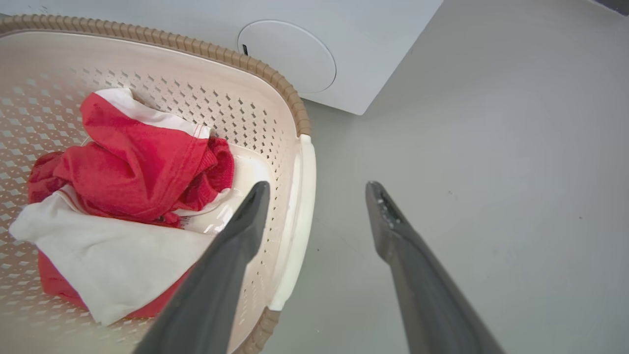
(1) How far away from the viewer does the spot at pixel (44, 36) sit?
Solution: 200 millimeters
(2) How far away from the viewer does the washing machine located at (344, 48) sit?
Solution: 242 millimeters
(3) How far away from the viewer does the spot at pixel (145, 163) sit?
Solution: 252 millimeters
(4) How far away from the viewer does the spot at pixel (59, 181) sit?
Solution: 222 millimeters
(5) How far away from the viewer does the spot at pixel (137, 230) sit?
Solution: 234 millimeters
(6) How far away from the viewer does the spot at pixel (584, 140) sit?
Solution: 429 millimeters
